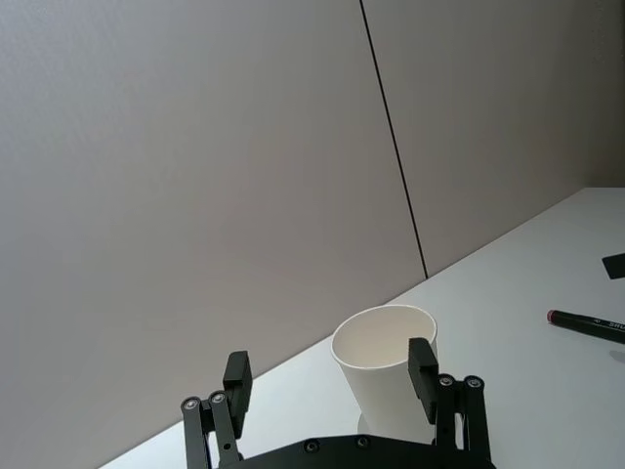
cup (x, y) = x=386, y=376
